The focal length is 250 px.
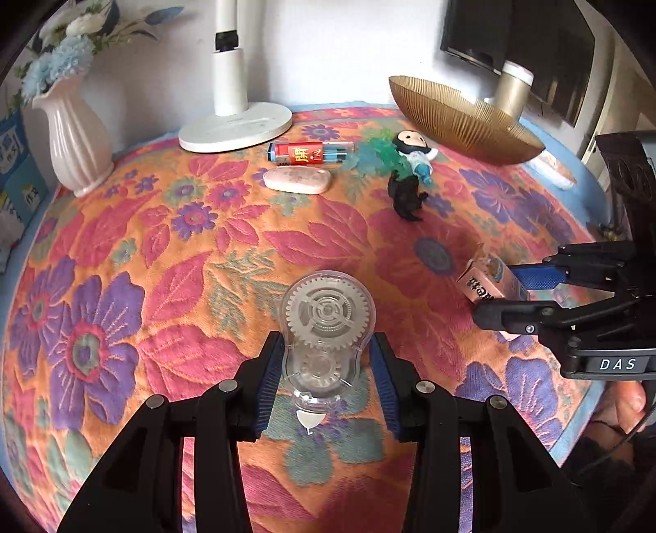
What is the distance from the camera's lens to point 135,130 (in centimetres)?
27.1

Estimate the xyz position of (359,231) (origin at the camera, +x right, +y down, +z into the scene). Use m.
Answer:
(0.023, -0.028, 0.167)

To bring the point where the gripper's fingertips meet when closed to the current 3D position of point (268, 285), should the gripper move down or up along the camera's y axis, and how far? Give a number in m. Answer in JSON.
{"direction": "up", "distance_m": 0.028}

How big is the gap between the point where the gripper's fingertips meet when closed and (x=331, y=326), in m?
0.022

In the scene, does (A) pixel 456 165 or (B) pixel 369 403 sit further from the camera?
(A) pixel 456 165

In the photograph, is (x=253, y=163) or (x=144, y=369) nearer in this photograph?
(x=144, y=369)

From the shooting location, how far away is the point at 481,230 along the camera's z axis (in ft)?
0.593

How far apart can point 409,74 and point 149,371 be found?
0.580 m

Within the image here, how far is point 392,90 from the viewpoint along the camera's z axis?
26.7 cm

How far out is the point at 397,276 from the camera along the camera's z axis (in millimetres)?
147

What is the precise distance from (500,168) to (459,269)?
242 mm

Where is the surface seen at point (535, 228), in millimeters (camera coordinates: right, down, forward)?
(222, -47, 194)

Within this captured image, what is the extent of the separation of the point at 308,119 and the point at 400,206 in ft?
0.675

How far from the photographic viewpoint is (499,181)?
242mm

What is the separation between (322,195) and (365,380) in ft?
0.451

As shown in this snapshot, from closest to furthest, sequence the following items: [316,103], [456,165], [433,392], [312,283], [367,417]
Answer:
[433,392] < [367,417] < [312,283] < [456,165] < [316,103]

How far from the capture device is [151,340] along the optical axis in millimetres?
110

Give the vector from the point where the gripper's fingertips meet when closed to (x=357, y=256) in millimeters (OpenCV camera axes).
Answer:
(20, -46, 23)

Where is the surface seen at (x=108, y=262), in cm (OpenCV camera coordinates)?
(-16.2, -0.8, 13.6)

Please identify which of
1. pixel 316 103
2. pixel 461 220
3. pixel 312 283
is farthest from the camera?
pixel 316 103

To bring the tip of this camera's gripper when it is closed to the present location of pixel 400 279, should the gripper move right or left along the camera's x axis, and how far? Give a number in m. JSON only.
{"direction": "right", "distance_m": 0.045}

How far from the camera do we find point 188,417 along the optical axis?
0.204 feet

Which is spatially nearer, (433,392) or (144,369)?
(433,392)

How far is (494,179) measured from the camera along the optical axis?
0.799 feet

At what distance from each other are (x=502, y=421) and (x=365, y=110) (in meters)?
0.402

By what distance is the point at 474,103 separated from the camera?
0.320 m

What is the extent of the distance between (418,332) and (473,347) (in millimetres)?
36
